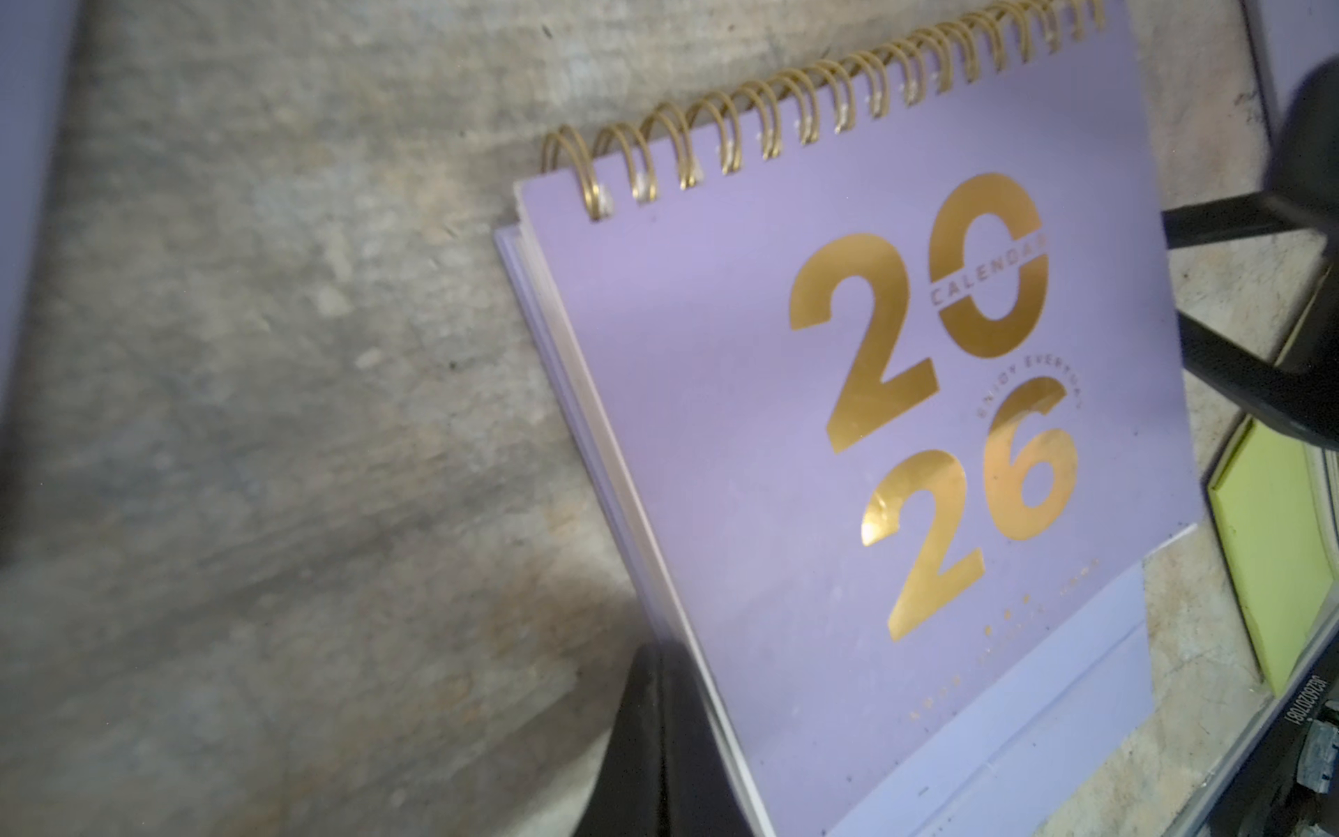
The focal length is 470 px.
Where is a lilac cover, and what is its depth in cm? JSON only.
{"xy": [718, 388], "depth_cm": 7.9}
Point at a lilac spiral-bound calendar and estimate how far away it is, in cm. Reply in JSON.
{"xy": [844, 291], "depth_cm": 8.7}
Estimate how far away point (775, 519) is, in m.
0.085
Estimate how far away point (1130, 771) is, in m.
0.196
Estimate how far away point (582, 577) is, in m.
0.090
